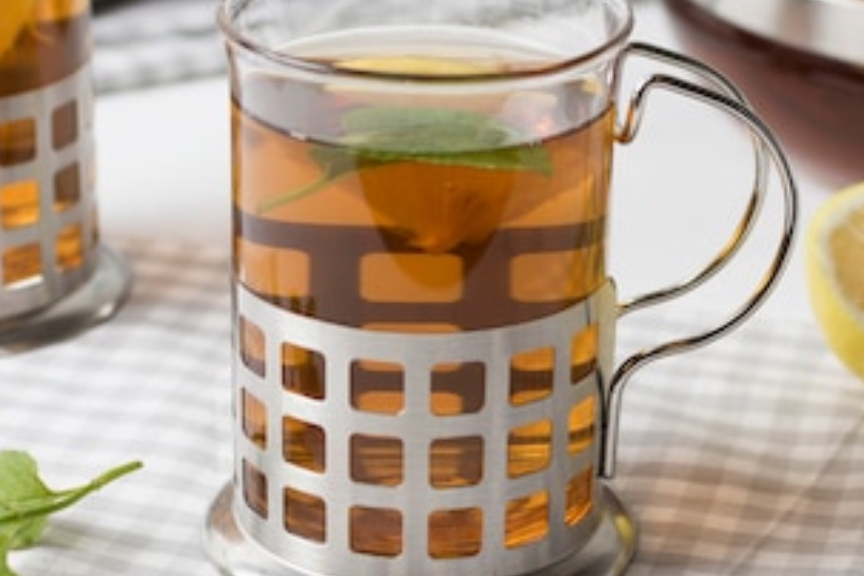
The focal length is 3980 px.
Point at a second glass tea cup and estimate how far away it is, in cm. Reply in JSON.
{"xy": [437, 286], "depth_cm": 67.5}
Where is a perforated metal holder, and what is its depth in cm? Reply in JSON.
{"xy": [420, 469], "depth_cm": 68.4}
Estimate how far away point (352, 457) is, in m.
0.69
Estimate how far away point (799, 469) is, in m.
0.75
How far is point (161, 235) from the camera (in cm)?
86.1
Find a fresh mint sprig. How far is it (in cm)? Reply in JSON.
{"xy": [420, 144], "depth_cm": 66.8}
